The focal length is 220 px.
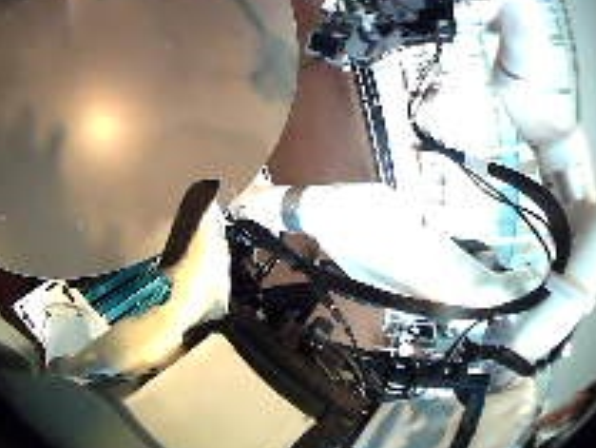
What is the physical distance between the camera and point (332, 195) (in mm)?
345

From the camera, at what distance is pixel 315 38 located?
0.797ft

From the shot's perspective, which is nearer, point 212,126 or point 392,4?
point 392,4

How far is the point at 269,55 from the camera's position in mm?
368

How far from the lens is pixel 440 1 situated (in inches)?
5.78

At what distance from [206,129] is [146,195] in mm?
138

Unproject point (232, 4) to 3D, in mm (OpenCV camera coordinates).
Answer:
(-142, -411, 263)

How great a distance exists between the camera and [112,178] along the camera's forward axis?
0.725 ft

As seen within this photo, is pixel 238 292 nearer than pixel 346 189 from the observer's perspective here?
No

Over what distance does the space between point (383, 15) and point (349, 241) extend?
352mm

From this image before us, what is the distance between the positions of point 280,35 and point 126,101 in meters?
0.390

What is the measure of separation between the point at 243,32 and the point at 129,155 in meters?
0.321

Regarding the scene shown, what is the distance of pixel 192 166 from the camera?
305 millimetres

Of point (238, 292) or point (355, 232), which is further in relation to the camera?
point (238, 292)

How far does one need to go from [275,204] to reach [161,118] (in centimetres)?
24.5

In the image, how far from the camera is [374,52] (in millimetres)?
251

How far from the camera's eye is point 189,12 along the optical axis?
0.703ft

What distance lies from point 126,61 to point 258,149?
0.274m

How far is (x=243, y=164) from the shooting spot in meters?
0.379

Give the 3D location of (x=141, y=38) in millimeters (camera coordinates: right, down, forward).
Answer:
(-233, -233, 182)

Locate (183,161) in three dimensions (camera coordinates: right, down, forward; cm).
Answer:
(-17.2, -8.3, 29.3)
